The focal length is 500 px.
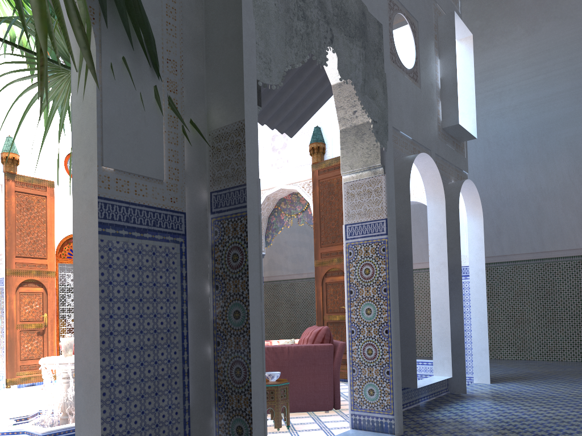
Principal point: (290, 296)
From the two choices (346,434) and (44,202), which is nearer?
(346,434)

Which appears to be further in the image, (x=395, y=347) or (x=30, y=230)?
(x=30, y=230)

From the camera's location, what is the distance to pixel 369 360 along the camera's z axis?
2.84m

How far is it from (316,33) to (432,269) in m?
2.17

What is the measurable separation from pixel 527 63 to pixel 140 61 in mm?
6425

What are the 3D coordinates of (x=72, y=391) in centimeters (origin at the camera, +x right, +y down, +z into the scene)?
(-168, 73, 383)

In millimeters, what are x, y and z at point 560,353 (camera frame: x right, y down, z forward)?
(3420, 730, 6328)

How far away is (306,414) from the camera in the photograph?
387 cm

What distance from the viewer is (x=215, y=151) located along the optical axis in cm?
208

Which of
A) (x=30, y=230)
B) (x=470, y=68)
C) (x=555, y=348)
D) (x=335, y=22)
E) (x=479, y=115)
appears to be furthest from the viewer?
(x=479, y=115)

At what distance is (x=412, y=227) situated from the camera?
24.8 feet

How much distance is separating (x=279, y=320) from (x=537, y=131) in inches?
199

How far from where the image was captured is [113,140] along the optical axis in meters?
1.73

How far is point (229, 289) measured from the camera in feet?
6.62

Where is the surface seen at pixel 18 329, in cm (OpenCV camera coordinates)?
(-319, 39, 583)

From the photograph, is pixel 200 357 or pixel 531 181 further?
pixel 531 181

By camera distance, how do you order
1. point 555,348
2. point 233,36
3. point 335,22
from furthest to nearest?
point 555,348
point 335,22
point 233,36

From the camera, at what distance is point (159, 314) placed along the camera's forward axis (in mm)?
1865

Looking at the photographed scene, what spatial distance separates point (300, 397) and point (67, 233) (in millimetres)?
4233

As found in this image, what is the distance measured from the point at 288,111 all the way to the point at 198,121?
5.17 feet

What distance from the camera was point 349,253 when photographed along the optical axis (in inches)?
115

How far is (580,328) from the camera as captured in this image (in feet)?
20.3

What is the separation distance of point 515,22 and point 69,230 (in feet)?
21.4
